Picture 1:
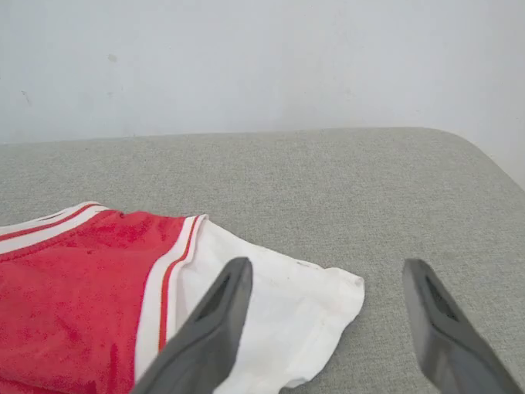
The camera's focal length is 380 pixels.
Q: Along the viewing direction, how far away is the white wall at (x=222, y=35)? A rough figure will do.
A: approx. 52 centimeters
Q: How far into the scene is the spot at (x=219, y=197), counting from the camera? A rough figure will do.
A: approx. 33 centimeters
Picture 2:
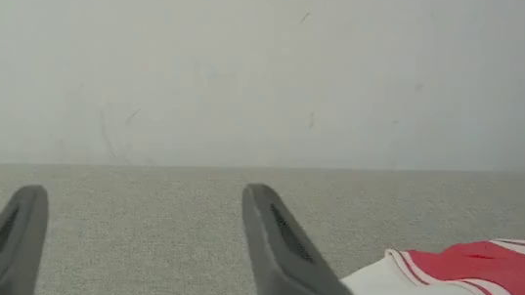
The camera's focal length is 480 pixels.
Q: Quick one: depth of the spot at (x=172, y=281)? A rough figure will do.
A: approx. 31 centimeters
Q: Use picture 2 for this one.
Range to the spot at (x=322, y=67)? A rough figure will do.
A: approx. 61 centimeters
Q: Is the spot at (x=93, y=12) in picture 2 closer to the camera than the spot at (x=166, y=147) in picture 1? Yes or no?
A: no
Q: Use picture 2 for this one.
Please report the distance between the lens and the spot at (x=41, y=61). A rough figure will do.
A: approx. 55 centimeters
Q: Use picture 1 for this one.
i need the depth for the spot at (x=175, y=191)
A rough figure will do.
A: approx. 35 centimeters
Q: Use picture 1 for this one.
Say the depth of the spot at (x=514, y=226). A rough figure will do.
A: approx. 30 centimeters
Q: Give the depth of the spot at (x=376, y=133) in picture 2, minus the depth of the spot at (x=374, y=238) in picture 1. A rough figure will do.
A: 38 centimeters
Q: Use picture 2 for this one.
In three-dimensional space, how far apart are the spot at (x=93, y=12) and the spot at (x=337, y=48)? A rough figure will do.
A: approx. 29 centimeters
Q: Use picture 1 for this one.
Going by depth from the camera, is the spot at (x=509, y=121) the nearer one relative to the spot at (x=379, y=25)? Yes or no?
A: no
